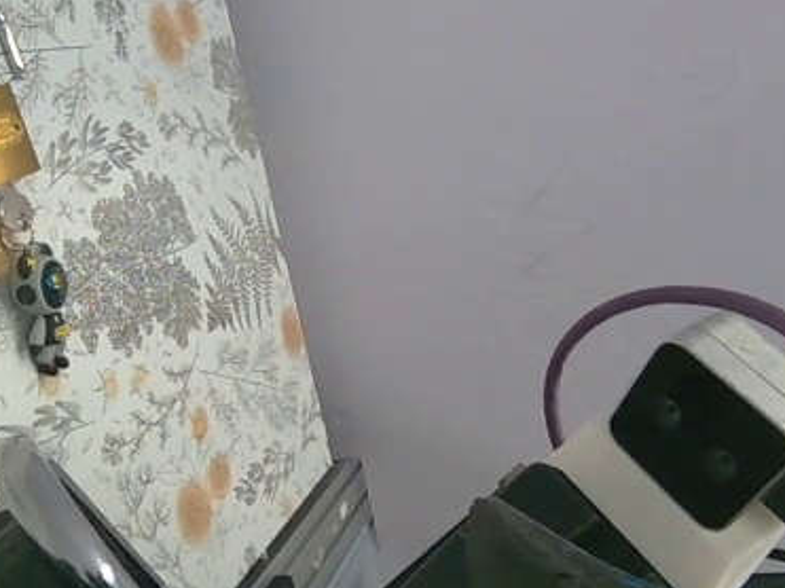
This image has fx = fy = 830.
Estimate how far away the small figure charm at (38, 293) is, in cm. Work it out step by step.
Physical span ≈ 5.9 cm
Edge pixels: (37, 241), (42, 373)
Span in pixels = √((42 - 37)² + (373 - 241)²) = 132 px
Depth = focal length · physical span / span in pixels = 830 · 5.9 / 132 = 37.1 cm
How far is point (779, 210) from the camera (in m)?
0.57
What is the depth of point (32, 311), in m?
0.37
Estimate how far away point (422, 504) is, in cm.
74.9
